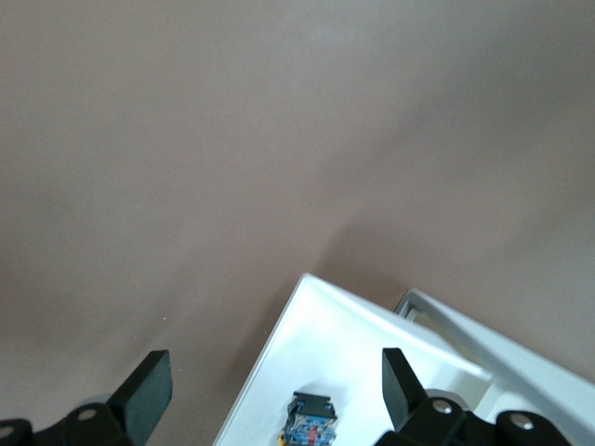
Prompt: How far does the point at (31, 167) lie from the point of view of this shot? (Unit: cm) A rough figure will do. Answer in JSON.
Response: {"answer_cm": 32}

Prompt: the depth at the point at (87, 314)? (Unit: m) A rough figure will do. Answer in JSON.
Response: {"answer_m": 0.35}

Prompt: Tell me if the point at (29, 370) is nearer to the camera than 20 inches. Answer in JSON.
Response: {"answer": true}

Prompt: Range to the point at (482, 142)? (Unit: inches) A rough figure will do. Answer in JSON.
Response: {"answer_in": 14}

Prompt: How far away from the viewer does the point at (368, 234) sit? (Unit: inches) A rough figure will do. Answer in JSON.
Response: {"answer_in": 14}

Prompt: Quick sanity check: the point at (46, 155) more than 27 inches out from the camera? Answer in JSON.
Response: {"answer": false}

